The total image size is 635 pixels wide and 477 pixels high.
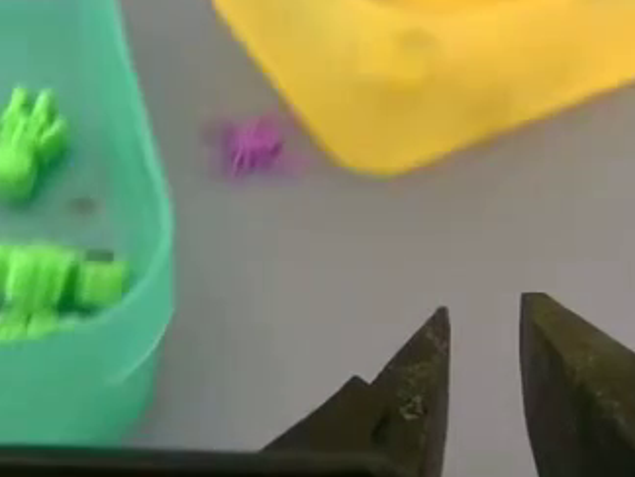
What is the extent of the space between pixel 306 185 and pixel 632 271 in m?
0.109

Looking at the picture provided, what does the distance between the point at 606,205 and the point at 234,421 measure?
0.144 m

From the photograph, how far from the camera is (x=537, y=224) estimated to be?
0.203 metres

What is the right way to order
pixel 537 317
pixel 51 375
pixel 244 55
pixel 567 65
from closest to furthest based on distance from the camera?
pixel 537 317 < pixel 51 375 < pixel 567 65 < pixel 244 55

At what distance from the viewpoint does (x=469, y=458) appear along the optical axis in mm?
156

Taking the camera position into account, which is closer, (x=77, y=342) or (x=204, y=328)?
(x=77, y=342)

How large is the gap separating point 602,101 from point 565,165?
4.7 cm

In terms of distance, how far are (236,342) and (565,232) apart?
0.367 ft

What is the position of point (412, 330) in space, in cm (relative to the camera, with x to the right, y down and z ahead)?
(2.7, 2.5, 17.6)

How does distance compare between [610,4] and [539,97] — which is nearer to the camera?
[610,4]

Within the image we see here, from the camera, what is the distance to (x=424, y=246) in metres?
0.192

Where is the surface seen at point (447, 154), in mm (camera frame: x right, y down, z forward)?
(45, -29, 215)

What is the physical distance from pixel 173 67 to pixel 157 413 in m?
0.120

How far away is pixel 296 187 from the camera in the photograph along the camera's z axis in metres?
0.199

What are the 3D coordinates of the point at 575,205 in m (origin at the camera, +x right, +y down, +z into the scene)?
(0.089, -0.011, 0.210)

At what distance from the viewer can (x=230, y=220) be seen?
190 millimetres

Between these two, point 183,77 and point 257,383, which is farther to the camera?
point 183,77

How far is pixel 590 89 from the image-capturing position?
0.783 feet

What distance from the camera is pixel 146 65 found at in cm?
22.2

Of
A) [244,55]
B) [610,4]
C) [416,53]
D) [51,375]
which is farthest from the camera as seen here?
[244,55]

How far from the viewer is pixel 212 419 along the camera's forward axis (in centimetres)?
15.6

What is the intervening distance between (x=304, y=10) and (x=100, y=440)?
121 mm

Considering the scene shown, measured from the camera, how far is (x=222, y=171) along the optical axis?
0.199m
